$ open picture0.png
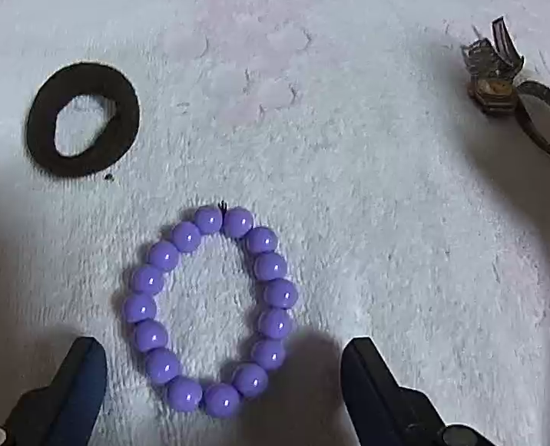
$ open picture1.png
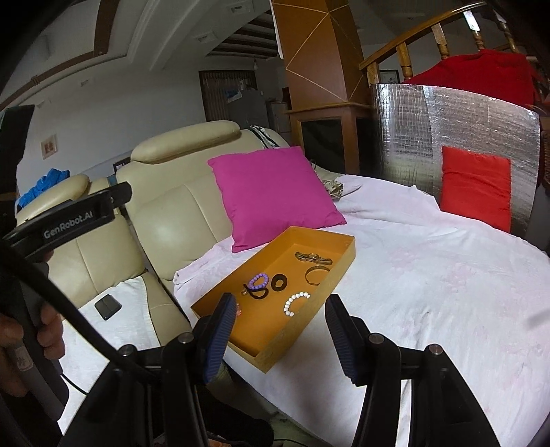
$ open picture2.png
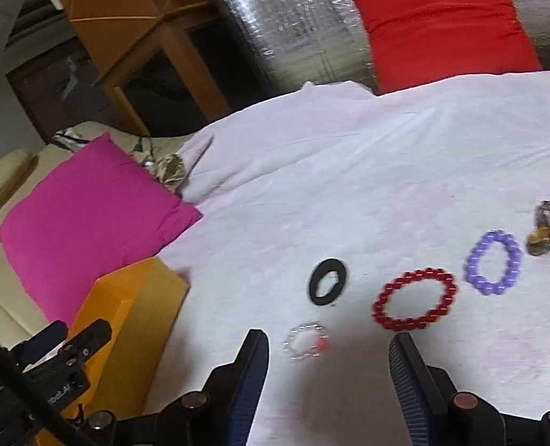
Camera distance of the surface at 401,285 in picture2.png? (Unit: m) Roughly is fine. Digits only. 0.25
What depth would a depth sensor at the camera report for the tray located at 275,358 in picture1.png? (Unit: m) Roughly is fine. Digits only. 0.32
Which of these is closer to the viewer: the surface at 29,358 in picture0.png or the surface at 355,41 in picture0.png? surface at 29,358 in picture0.png
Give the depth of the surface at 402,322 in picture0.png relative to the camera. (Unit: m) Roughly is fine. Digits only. 0.14
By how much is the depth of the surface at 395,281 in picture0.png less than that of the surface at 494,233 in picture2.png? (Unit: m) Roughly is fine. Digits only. 0.08
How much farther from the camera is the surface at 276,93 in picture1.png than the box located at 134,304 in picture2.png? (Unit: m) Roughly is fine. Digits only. 4.28
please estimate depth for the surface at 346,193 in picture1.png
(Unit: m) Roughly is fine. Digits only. 0.80
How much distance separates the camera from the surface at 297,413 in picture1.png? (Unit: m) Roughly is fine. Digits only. 0.26
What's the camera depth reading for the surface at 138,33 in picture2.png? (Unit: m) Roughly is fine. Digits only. 0.84
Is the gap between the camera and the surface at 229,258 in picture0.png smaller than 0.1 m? Nope.
